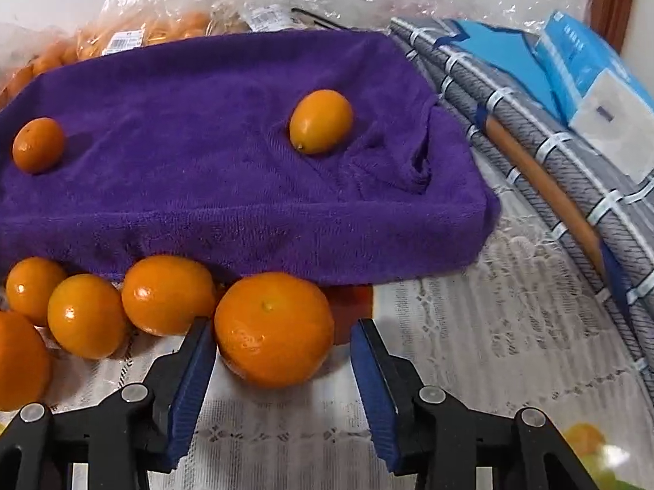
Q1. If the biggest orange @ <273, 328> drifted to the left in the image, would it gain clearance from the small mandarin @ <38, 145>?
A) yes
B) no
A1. B

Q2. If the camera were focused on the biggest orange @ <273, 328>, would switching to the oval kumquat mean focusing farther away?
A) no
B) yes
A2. B

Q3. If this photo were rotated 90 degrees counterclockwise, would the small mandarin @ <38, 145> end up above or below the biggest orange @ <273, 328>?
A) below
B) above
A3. A

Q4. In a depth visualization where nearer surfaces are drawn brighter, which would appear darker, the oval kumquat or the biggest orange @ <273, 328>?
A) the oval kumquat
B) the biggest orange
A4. A

